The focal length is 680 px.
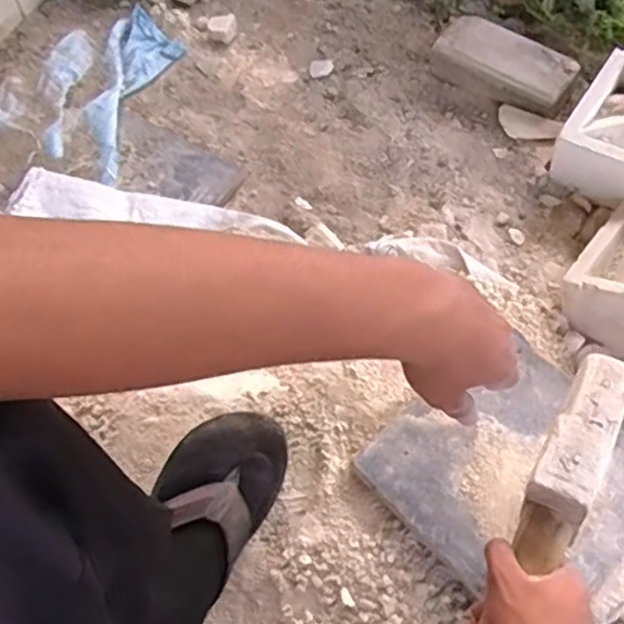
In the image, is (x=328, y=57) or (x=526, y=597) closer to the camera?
(x=526, y=597)

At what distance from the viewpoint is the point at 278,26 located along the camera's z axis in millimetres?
1146

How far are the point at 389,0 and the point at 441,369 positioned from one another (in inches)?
38.55

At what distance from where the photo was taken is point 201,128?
101.5 cm

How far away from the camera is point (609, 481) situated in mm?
666

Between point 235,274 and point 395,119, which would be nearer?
point 235,274

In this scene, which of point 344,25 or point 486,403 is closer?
point 486,403

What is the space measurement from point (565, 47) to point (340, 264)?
93.7 centimetres

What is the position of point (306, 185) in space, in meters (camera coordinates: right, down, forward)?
(-0.006, -0.180, 0.964)

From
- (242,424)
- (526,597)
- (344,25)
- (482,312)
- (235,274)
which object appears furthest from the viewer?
(344,25)

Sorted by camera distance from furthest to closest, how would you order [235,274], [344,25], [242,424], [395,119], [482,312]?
[344,25] → [395,119] → [242,424] → [482,312] → [235,274]

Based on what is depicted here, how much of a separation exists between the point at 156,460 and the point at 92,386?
45.7cm

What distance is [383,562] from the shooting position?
653 mm

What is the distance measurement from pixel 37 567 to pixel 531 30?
1.12m

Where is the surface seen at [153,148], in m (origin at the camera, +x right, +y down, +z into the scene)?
(-0.220, -0.231, 0.974)

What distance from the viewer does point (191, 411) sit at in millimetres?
710

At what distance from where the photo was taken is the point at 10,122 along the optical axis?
3.253 feet

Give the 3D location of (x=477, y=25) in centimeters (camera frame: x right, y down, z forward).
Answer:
(26.0, -44.9, 103.5)

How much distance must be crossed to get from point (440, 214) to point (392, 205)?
2.71 inches

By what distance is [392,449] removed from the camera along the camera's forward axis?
2.241 ft

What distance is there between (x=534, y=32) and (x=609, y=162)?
0.37 metres

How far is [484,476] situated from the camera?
0.67m

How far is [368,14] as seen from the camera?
1165 millimetres
